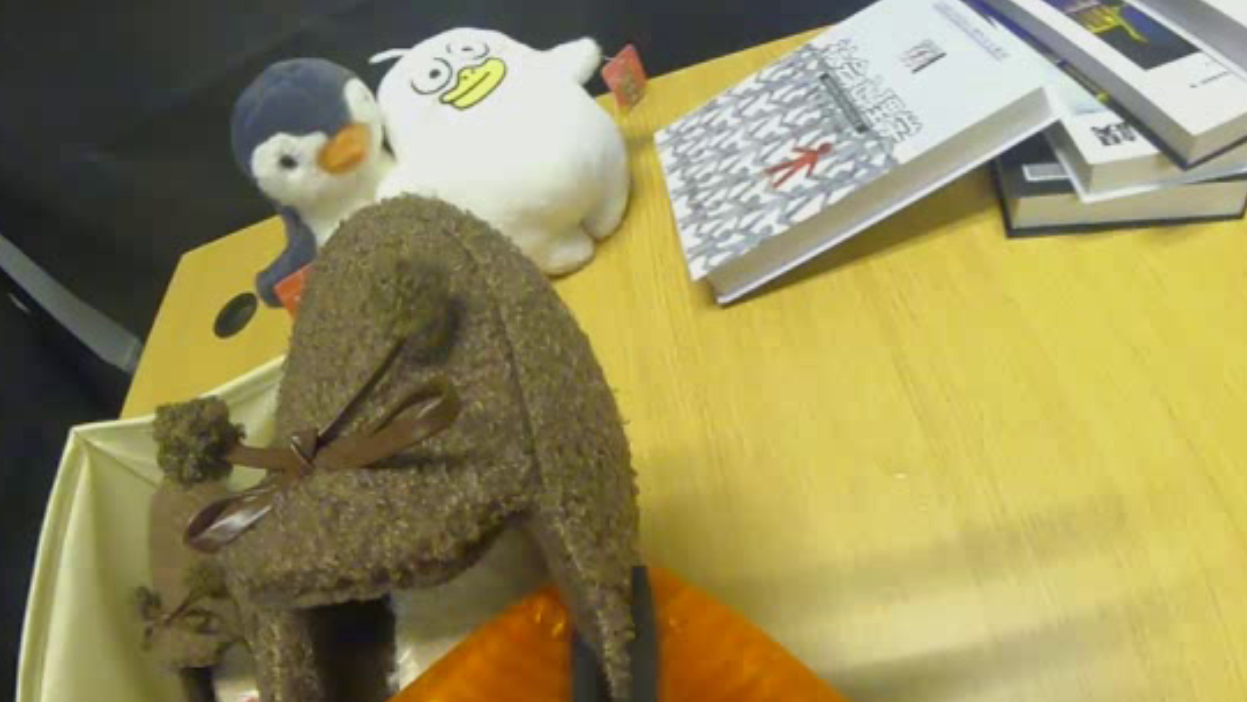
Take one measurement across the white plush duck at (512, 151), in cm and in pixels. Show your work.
Real span ≈ 15.7 cm
Endpoints: (391, 151), (624, 151)
Span in the image = 624 − 391 = 233 px
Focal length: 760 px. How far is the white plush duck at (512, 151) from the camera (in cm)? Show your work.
Distance from the camera = focal length × real span ÷ span in the image = 760 × 15.7 ÷ 233 = 51.2 cm
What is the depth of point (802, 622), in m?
0.33
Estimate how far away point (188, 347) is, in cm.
66.7
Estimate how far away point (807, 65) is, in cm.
50.2
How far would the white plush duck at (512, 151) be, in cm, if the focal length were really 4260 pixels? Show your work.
Distance from the camera = focal length × real span ÷ span in the image = 4260 × 15.7 ÷ 233 = 287.0 cm
